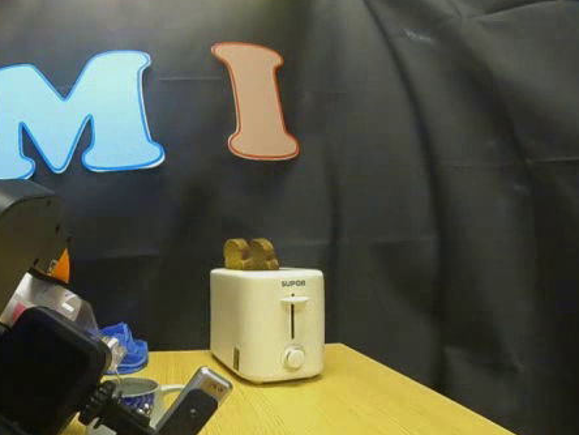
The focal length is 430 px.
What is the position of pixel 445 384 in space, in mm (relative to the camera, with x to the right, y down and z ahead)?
(337, 322, 734)

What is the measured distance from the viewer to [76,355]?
14.0cm

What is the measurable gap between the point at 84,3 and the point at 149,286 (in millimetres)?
732

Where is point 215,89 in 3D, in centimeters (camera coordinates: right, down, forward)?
(-12.2, -29.5, 81.7)

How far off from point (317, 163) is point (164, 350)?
20.41 inches

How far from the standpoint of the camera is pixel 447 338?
0.758 metres

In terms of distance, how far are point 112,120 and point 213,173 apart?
8.55 inches

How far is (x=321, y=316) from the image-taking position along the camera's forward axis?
562 mm

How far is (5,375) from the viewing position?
128mm

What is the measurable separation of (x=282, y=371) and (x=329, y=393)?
74mm

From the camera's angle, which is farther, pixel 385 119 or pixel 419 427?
pixel 385 119

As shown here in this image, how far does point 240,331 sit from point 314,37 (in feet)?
2.597

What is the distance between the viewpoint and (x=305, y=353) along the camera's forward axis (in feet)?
1.770

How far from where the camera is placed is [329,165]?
879 millimetres

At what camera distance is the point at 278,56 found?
891 mm

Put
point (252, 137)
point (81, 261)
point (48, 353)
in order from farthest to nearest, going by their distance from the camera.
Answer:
point (252, 137), point (81, 261), point (48, 353)

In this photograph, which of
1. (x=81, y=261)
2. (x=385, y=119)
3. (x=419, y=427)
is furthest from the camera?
(x=385, y=119)

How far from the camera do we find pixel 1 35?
0.682m

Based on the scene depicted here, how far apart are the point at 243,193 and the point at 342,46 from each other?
0.527m

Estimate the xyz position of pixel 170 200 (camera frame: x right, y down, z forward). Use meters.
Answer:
(-0.212, -0.036, 0.738)

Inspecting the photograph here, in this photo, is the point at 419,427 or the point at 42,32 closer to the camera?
the point at 419,427

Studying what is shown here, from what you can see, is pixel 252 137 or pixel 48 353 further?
pixel 252 137

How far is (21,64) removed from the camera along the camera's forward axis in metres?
0.684
